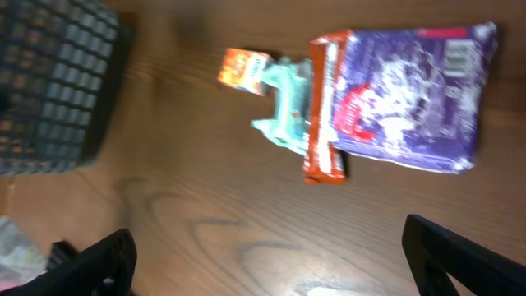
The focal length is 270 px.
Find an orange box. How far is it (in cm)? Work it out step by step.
Location: (245, 62)
Edges: (240, 89), (250, 51)
Size in the image = sqrt((250 - 240)^2 + (89 - 51)^2) = 39 px
Actual size: about 5.4 cm
Depth = focal length * actual size / size in the image = 270 * 5.4 / 39 = 37.4 cm
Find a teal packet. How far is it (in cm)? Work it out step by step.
Location: (288, 76)
Edges: (279, 146), (284, 57)
Size in the image = sqrt((284 - 279)^2 + (146 - 57)^2) = 89 px
Actual size: about 11.2 cm
Depth = focal length * actual size / size in the image = 270 * 11.2 / 89 = 34.0 cm
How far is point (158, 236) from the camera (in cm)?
44.2
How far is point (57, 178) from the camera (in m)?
0.643
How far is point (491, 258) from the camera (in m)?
0.063
